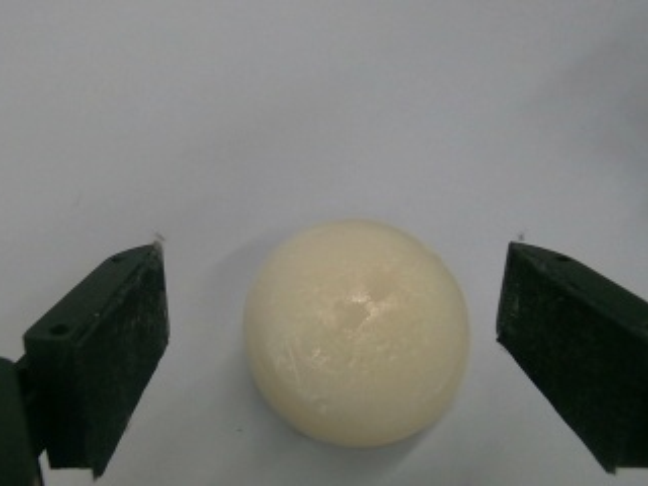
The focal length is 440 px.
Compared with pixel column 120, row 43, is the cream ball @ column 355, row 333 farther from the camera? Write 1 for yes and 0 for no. 0
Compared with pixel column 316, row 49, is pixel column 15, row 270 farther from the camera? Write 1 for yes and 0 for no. 0
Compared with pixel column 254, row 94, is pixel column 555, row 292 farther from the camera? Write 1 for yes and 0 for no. 0
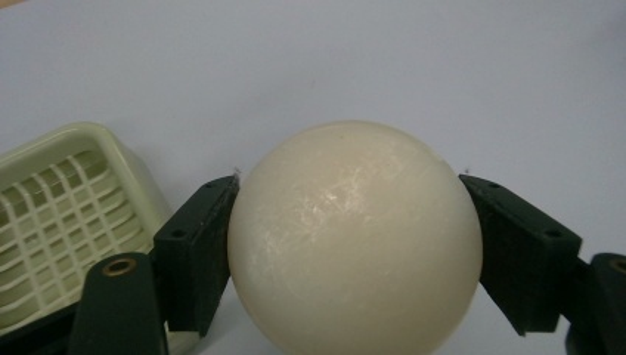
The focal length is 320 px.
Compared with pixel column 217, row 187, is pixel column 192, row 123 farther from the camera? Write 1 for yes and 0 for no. 1
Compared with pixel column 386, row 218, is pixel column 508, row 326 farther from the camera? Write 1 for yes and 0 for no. 1
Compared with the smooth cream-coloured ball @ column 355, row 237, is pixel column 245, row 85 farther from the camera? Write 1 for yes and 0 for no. 1
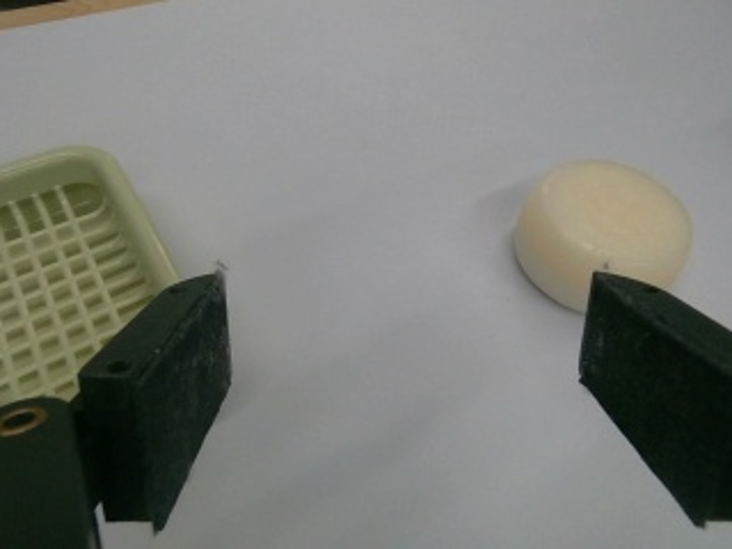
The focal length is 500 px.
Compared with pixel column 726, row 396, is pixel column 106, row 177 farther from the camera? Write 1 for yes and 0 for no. 1
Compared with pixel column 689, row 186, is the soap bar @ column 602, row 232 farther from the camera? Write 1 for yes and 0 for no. 0
